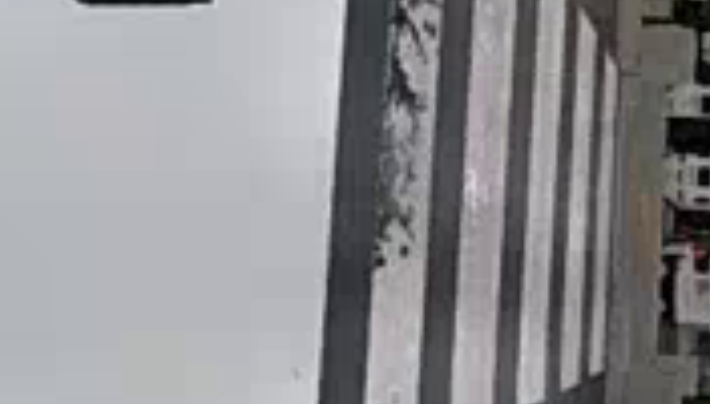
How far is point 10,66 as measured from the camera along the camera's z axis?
15.50 inches

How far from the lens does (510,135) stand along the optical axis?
3.75 m

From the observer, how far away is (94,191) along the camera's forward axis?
0.44 m

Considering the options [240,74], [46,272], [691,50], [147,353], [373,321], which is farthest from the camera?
[691,50]

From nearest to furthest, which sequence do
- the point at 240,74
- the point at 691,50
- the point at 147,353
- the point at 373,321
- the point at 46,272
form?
the point at 46,272
the point at 147,353
the point at 240,74
the point at 373,321
the point at 691,50

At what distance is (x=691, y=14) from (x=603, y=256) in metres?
2.46

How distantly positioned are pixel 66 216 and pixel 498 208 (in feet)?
10.76

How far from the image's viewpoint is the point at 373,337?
2.54 meters

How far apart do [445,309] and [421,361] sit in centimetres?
26.7

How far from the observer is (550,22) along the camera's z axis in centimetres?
427.1

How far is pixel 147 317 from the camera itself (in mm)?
470

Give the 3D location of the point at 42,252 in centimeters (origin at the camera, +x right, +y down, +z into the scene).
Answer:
(-13.0, 2.2, 40.9)

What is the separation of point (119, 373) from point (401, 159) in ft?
7.43

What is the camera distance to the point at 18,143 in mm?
398

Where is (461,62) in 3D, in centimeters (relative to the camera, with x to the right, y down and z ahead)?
(38.8, -49.9, 314.8)

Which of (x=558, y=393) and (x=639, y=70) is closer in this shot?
(x=558, y=393)

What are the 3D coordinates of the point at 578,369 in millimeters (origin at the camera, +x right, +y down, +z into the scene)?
(1399, 1053, 5332)

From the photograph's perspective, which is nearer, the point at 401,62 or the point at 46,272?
the point at 46,272

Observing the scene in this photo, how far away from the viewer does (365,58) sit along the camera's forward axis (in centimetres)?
243.8

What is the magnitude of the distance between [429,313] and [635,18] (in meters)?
4.21

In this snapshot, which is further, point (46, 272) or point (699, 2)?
point (699, 2)

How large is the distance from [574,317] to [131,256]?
16.078ft

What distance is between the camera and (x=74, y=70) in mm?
424
